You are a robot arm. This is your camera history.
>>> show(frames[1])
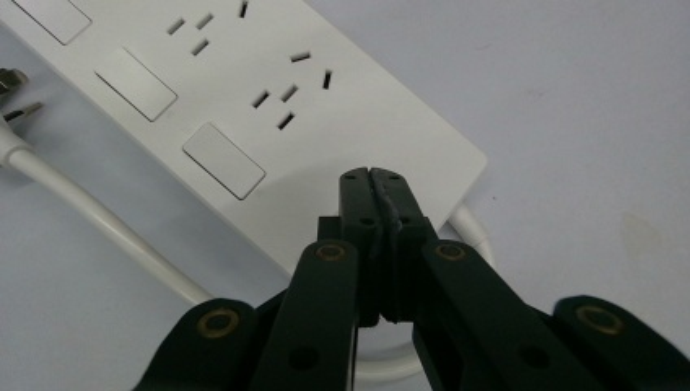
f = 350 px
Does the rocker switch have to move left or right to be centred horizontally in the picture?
right

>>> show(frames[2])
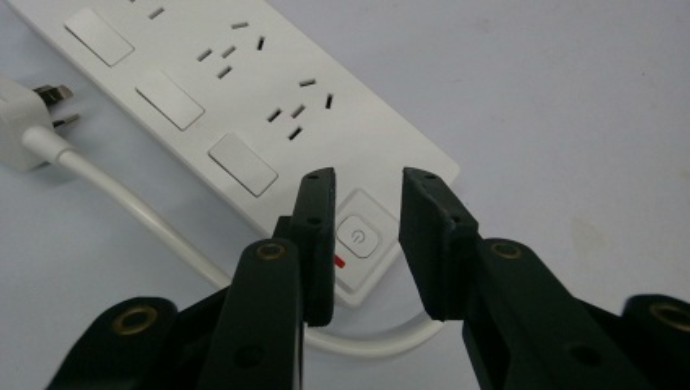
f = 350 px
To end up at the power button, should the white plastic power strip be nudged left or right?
right

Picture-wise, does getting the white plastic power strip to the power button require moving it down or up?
down

